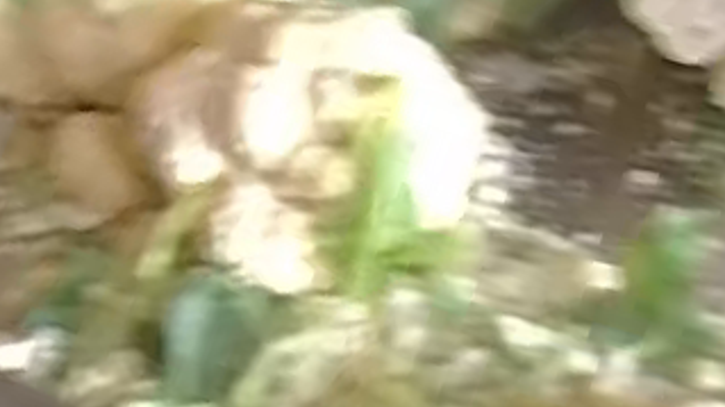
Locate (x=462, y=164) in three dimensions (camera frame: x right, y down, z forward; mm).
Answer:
(43, -17, 581)

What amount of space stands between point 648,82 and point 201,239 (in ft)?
0.87

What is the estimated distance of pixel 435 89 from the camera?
0.57 meters

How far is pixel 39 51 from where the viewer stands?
2.063 ft

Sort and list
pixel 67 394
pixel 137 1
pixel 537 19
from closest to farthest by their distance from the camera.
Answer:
pixel 67 394 < pixel 137 1 < pixel 537 19

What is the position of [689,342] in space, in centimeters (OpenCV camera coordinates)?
(13.4, 5.7, 55.0)

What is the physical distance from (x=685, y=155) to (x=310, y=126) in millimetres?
217

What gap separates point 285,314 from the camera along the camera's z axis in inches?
22.52

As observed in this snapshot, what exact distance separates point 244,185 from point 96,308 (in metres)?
0.08

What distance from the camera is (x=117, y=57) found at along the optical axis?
0.60 m

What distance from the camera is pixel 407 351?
21.64 inches

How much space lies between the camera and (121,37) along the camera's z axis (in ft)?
1.97

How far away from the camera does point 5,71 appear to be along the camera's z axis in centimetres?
64.1

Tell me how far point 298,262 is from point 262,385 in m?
0.06

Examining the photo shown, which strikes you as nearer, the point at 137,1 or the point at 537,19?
the point at 137,1

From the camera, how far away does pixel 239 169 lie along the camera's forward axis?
55.0 centimetres

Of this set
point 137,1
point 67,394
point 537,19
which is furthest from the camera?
point 537,19

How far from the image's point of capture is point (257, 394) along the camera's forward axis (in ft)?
1.70

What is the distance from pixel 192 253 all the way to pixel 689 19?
24.9 centimetres

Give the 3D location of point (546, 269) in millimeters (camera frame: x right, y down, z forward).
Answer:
(81, 29, 595)

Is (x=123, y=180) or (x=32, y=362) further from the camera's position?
(x=123, y=180)

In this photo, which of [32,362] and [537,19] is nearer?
[32,362]

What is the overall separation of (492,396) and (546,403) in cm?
2.1
